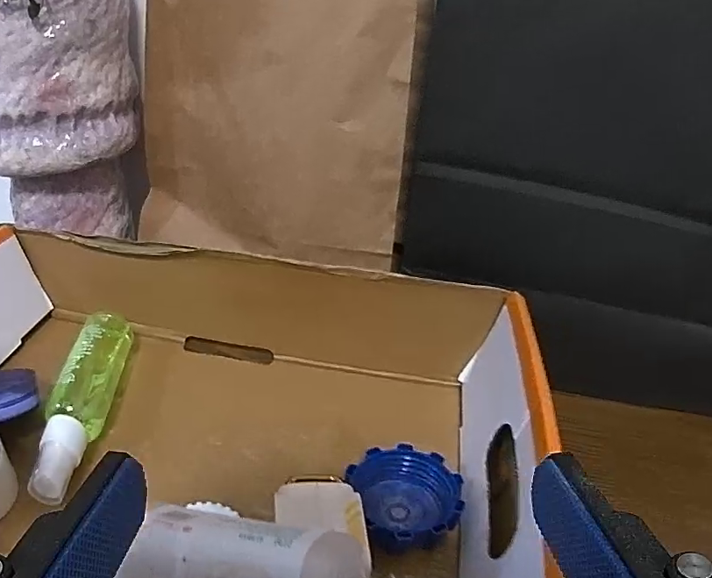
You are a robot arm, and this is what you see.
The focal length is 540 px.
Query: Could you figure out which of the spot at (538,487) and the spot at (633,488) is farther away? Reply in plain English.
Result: The spot at (633,488), it's more distant.
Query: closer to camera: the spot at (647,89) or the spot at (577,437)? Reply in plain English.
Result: The spot at (647,89), by the look of it.
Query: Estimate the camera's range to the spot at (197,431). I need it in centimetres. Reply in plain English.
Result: Roughly 26.1 cm from the viewpoint.
